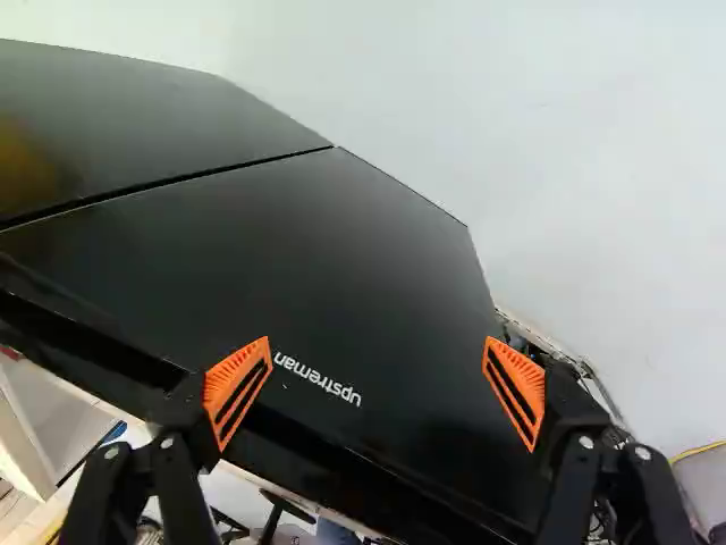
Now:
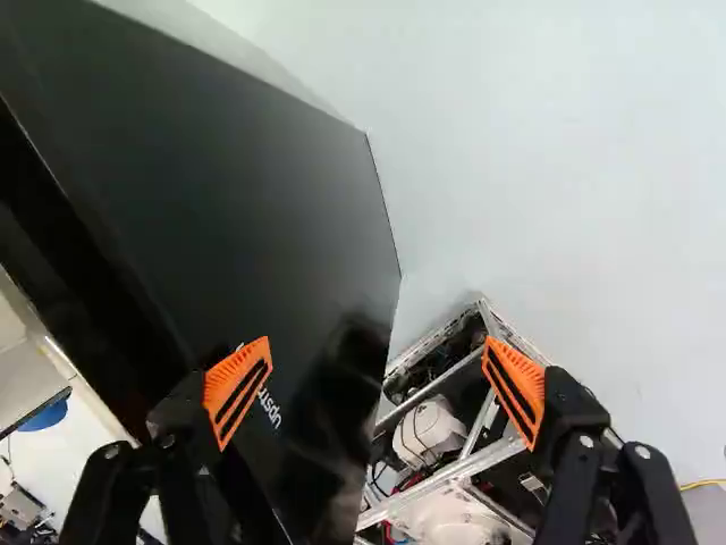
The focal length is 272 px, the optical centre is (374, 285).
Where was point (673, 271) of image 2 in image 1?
[672, 243]
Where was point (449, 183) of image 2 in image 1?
[431, 183]
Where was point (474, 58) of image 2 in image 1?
[438, 57]
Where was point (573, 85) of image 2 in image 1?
[544, 69]
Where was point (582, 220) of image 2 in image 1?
[569, 203]
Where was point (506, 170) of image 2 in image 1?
[485, 164]
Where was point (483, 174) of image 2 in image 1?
[463, 170]
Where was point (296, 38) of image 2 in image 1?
[264, 66]
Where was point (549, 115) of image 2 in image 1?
[522, 103]
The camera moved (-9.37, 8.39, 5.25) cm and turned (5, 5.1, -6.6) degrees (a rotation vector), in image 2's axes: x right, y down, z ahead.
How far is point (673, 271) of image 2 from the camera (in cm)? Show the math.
In image 1: (672, 243)
Lens distortion: too large to triangulate
Estimated depth ≈ 78.1 cm
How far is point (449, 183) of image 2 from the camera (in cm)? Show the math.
In image 1: (431, 183)
Lens distortion: small
Corrected for the turn = (431, 183) rotated by (-5, -5.1, 6.6) degrees = (414, 216)
Parallax in x = 414 - 449 = -35 px
Pixels from centre = 414 - 374 = 40 px
Depth = (focal length × move right - pixels from centre × move ahead) / parallax = (272 × (-9.37) - 40 × 5.25) / (-35) = (-2548.64 - 210) / (-35) = -2758.64 / (-35) = 78.8 cm
